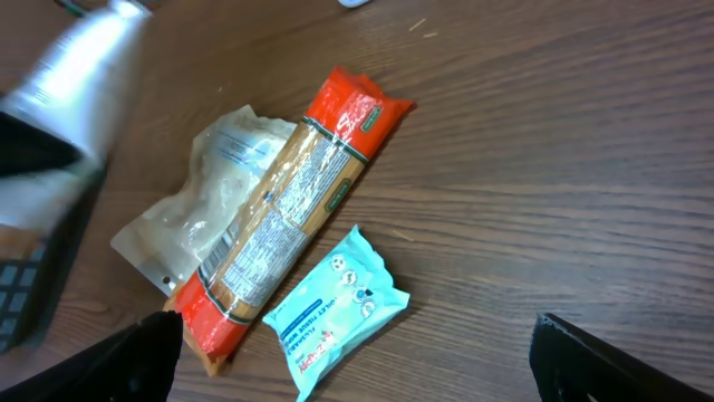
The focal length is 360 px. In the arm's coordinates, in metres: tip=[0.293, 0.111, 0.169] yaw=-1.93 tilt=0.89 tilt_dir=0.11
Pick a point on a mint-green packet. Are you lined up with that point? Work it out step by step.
Mint-green packet: pixel (346, 300)
Going straight down, the gripper lands at: (484, 328)
Gap right in the image ≈ -0.095 m
Gap up in the image ≈ 0.019 m
Image right, in the arm's axes = (cos(yaw), sin(yaw)) = (cos(-1.93), sin(-1.93)) = (-0.352, -0.936)
Image up, in the arm's axes = (-sin(yaw), cos(yaw)) = (0.936, -0.352)
Move = gap right × image right + gap up × image up = -0.095 × (-0.352, -0.936) + 0.019 × (0.936, -0.352) = (0.051, 0.082) m
New position = tip + move = (0.293, 0.111) + (0.051, 0.082) = (0.344, 0.193) m
Distance to move = √(0.051² + 0.082²) = 0.097 m
Lined up (within 0.02 m)? 0.097 ≥ 0.02, so no
